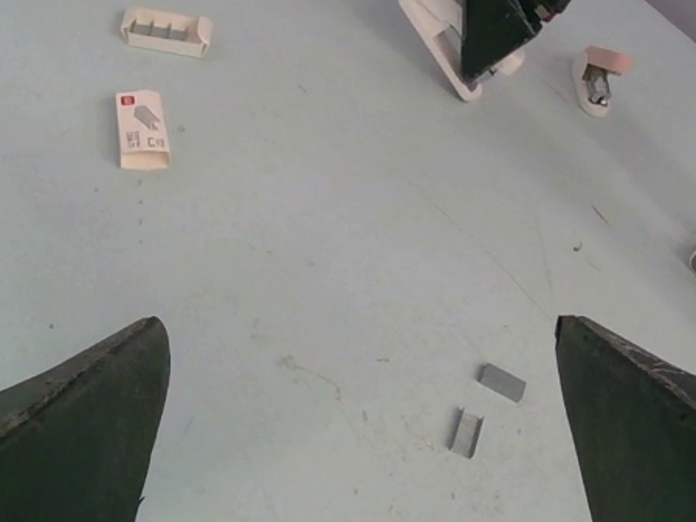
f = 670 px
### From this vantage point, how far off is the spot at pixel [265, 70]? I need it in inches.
20.4 in.

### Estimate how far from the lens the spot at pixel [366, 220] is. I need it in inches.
Estimated at 17.8 in.

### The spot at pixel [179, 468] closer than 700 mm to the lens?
yes

